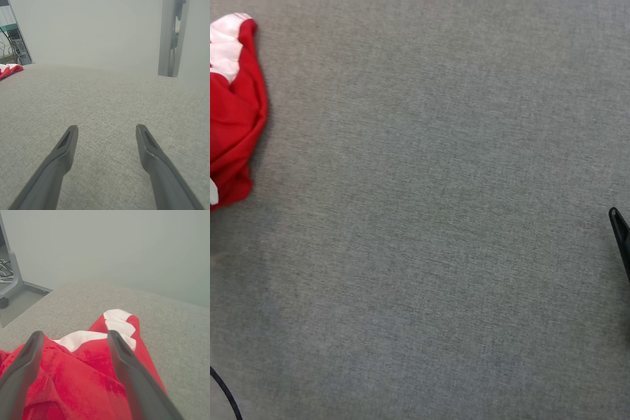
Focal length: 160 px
1. Depth reading at the point at (16, 243)? Roughly is fine. Use a full sentence.
The camera's distance to the point at (16, 243) comes out to 70 centimeters.
2. Depth reading at the point at (141, 272)? Roughly is fine. Use a full sentence.
The camera's distance to the point at (141, 272) comes out to 57 centimeters.
3. Depth reading at the point at (199, 323)? Roughly is fine. Use a full sentence.
The camera's distance to the point at (199, 323) comes out to 25 centimeters.
4. Depth reading at the point at (44, 241)? Roughly is fine. Use a full sentence.
The camera's distance to the point at (44, 241) comes out to 64 centimeters.
5. Depth reading at the point at (175, 276)? Roughly is fine. Use a full sentence.
The camera's distance to the point at (175, 276) comes out to 54 centimeters.
6. Depth reading at the point at (57, 359)? Roughly is fine. Use a full sentence.
The camera's distance to the point at (57, 359) comes out to 12 centimeters.
7. Estimate, in the real 3D scene, the distance from the point at (141, 272) to the point at (199, 323). Roughly is fine. Use a full sentence.
The Euclidean distance from the point at (141, 272) to the point at (199, 323) measures 36 centimeters.
